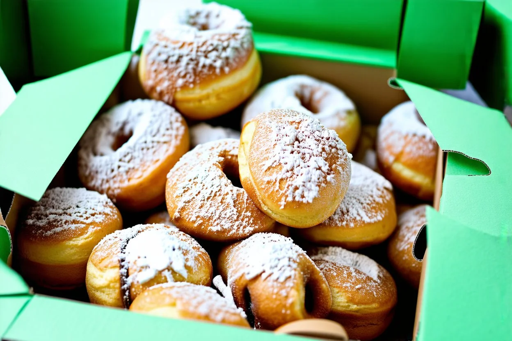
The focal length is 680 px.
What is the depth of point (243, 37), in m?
0.544
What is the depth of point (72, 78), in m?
0.510
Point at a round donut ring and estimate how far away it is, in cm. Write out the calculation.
Position in the image: (212, 194)
Edges: (186, 154), (240, 239)
Apparent size = sqrt((240 - 186)^2 + (239 - 154)^2) = 101 px
Physical size: about 6.8 cm
Distance from the camera = focal length * physical size / apparent size = 680 * 6.8 / 101 = 45.8 cm
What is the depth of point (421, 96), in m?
0.502
